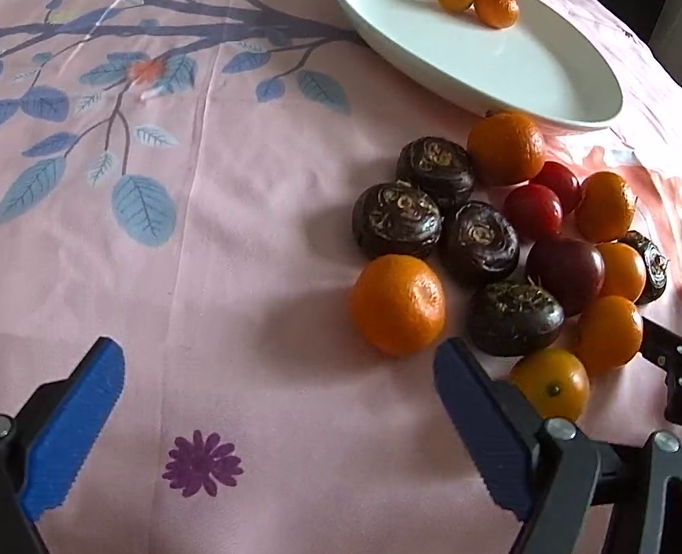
Measured in 3D, the distance from the surface at (x=137, y=372) to the surface at (x=488, y=212) is 16.5 centimeters.
Of the surface at (x=624, y=160) and the surface at (x=405, y=134), the camera is closer to the surface at (x=405, y=134).
The segment joining the surface at (x=474, y=434) and the surface at (x=151, y=414) has a length of 10.7 centimeters.
The surface at (x=624, y=160) lies at a distance from the surface at (x=405, y=134) of about 19.6 centimeters.
